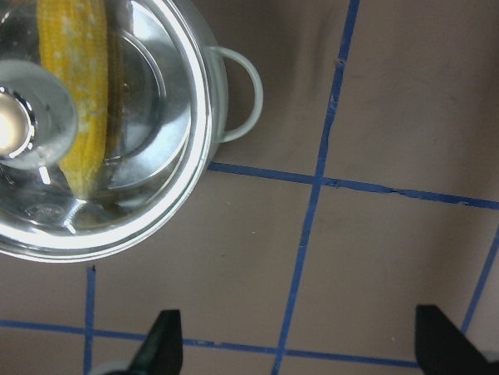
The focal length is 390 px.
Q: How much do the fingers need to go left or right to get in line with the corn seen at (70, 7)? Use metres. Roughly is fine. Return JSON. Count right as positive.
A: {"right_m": -0.16}
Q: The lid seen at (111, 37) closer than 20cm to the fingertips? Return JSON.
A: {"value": false}
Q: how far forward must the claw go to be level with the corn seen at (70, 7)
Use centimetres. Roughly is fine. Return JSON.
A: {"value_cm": 15}
